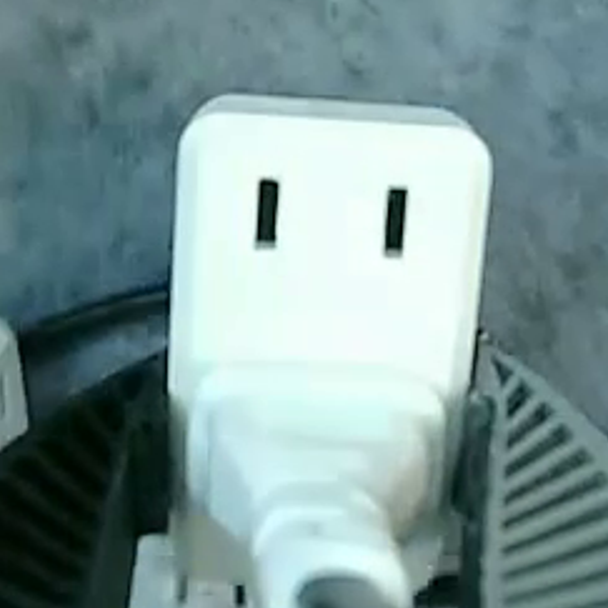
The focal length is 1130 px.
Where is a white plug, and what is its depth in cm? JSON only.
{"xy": [331, 216], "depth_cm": 11.5}
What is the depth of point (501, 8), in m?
0.140
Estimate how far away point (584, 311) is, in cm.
14.4
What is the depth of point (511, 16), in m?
0.140
